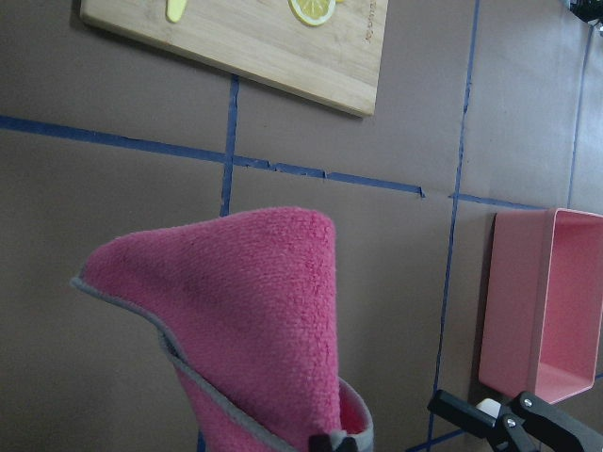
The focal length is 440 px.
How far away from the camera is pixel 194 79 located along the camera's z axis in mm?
419

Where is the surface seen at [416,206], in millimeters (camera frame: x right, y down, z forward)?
(166, -32, 632)

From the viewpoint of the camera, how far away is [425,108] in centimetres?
62.6

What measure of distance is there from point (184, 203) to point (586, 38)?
37.65 inches

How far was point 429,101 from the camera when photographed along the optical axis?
0.629 meters

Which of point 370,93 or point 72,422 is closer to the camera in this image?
point 72,422

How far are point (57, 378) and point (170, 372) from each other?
98 millimetres

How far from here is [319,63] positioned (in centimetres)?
48.8

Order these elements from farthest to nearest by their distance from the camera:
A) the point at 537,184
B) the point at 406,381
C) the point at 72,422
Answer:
1. the point at 537,184
2. the point at 406,381
3. the point at 72,422

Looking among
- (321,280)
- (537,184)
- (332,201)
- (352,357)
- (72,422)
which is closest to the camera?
(321,280)

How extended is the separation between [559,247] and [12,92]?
930 mm

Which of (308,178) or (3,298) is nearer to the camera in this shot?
(3,298)

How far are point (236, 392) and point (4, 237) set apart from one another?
25.2 centimetres

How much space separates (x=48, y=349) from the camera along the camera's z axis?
363mm

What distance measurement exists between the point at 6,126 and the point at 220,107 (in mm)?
183

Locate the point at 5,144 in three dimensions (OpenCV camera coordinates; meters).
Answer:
(-0.227, -0.064, 0.334)

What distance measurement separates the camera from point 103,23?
35.7 centimetres

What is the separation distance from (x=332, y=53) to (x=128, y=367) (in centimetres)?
39.1

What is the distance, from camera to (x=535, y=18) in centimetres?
79.0

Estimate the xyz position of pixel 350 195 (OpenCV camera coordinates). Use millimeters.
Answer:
(62, -42, 553)

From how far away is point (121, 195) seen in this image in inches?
15.26

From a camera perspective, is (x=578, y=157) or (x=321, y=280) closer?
(x=321, y=280)

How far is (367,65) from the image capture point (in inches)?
20.89
